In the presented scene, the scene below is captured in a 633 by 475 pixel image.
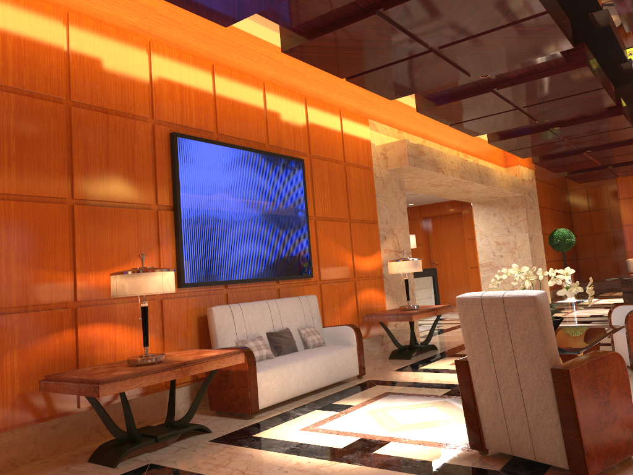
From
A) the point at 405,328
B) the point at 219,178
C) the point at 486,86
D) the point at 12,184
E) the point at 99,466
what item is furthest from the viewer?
the point at 405,328

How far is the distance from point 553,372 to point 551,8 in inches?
142

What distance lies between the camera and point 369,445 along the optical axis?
362cm

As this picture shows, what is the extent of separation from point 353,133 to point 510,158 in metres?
7.18

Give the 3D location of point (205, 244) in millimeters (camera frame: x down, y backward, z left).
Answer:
(279, -5269, 1067)

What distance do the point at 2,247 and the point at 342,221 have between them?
14.4 feet

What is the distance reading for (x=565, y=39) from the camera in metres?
5.46

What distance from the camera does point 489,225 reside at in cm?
1387

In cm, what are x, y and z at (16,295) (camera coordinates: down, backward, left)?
(56, -386, 211)

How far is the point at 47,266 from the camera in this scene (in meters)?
4.07

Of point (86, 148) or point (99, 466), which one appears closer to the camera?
point (99, 466)

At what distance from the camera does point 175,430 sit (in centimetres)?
396

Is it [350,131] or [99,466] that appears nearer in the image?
[99,466]

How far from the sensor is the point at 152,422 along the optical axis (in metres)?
4.65

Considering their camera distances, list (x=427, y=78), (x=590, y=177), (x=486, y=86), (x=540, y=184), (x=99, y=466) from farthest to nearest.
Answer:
(x=540, y=184), (x=590, y=177), (x=486, y=86), (x=427, y=78), (x=99, y=466)

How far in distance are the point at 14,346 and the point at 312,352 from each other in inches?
105

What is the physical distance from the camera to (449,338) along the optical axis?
8.82 metres

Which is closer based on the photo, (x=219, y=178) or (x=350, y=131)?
(x=219, y=178)

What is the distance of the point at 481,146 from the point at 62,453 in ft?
34.8

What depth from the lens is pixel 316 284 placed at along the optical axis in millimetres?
6735

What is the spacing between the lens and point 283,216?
6274mm

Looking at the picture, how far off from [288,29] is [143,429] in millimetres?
3550

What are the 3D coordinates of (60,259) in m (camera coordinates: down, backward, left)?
(0.33, -4.15, 1.94)
